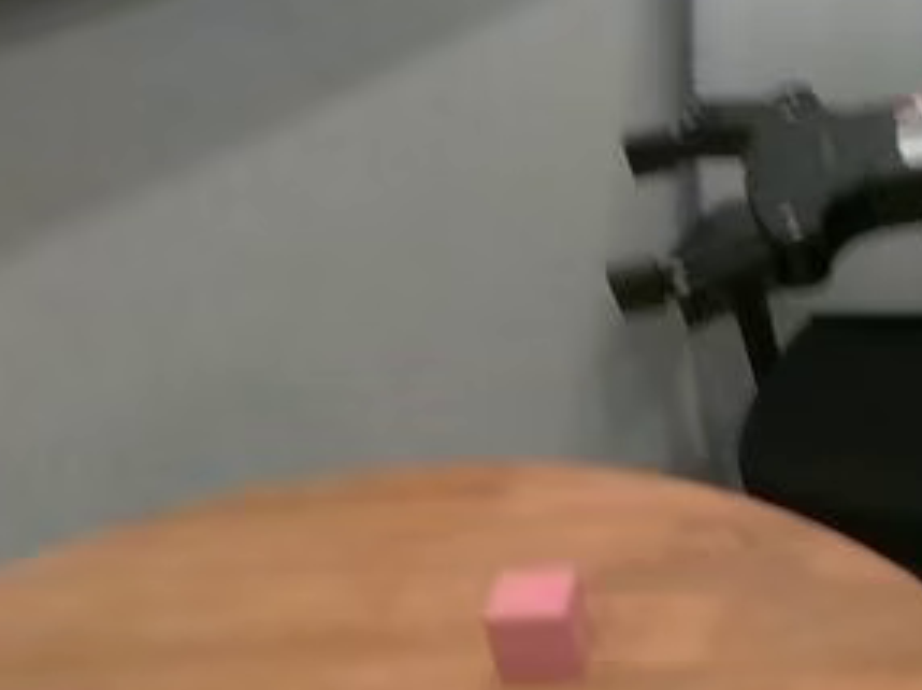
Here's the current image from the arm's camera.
Would the pink cube make it through a 2 centimetres-wide passage? Write 1 for yes and 0 for no.
=> 0
